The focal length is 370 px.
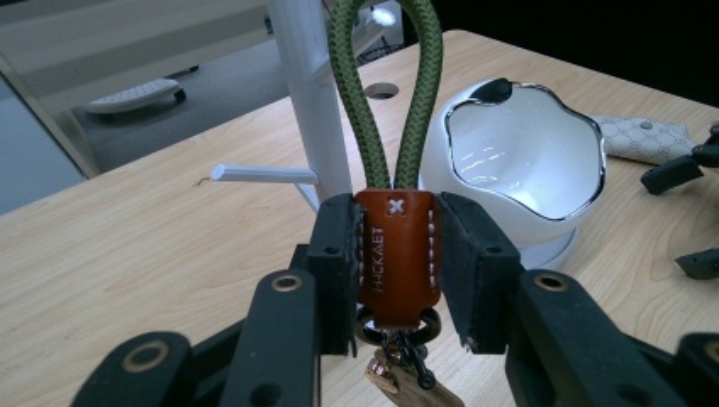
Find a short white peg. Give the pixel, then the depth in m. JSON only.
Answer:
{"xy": [261, 173], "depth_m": 0.157}

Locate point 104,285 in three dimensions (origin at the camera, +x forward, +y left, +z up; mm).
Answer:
(311, 217, -70)

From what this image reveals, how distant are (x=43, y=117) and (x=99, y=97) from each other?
170mm

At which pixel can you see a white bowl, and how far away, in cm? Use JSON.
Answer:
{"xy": [518, 160], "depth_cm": 30.2}

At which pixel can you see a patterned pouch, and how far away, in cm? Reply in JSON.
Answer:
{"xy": [638, 141], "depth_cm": 36.1}

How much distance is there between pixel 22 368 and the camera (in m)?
0.264

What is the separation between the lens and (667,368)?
0.061 meters

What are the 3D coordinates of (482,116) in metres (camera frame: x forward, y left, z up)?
(0.305, -0.102, 0.073)

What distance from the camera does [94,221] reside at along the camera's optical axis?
0.371 meters

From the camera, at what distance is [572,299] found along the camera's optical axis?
0.066 m

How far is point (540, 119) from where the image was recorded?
0.301 meters

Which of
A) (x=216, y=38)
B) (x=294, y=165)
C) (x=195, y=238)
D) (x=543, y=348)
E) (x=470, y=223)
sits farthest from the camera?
(x=216, y=38)

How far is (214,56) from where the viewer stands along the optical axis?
4.627ft

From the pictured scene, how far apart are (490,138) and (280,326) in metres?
0.295

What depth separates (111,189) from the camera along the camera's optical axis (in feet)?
1.335

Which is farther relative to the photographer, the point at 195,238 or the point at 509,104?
the point at 195,238

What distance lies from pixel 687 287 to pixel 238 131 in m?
0.475

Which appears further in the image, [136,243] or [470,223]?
[136,243]

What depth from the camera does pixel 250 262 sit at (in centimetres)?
31.7

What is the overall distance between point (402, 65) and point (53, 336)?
52.6 centimetres
